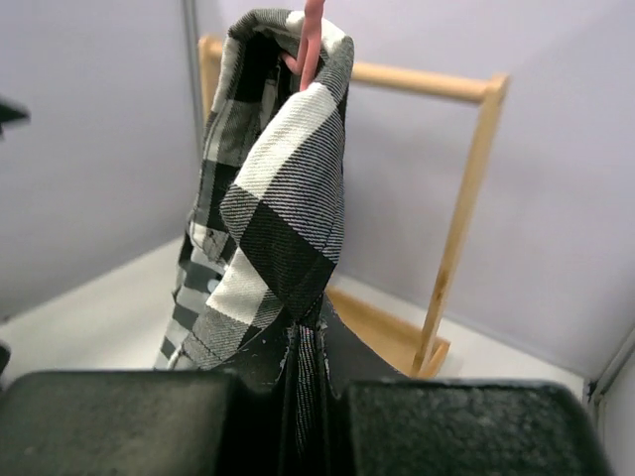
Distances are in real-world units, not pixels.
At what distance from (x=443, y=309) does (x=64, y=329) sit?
79.1 cm

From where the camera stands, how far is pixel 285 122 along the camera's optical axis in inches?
4.27

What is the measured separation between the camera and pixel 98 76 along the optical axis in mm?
917

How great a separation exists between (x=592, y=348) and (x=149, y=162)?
1202 mm

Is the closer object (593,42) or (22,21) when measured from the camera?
(593,42)

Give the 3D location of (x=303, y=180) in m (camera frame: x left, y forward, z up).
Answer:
(0.004, 0.108, 0.017)

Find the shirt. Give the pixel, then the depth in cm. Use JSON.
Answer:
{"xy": [278, 178], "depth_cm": 10.6}

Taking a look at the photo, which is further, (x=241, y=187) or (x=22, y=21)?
(x=22, y=21)

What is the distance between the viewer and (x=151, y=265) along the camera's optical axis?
1.064m

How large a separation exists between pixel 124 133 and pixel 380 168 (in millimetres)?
676

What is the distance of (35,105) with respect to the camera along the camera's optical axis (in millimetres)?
829

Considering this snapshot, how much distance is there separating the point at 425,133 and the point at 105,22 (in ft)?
2.544

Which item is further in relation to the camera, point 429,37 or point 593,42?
point 429,37

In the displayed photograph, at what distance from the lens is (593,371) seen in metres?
0.839

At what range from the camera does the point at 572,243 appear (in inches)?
30.13

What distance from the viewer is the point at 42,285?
0.970 meters

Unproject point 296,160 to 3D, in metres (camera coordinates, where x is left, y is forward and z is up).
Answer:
(0.006, 0.108, 0.022)

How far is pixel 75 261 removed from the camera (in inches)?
40.41

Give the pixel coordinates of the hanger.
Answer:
(312, 40)
